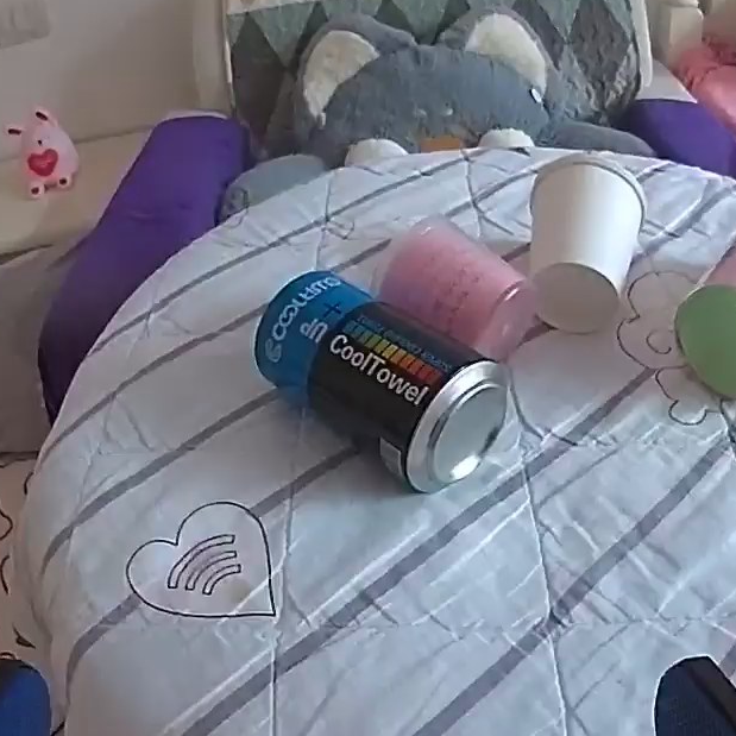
To drag the blue-black can located at (353, 360) away from the paper cup located at (585, 205), should I pull it rightward in the picture?
=> No
If you flipped this picture across its horizontal axis, on which side of the paper cup located at (585, 205) would the blue-black can located at (353, 360) be: right or left?
=> Left
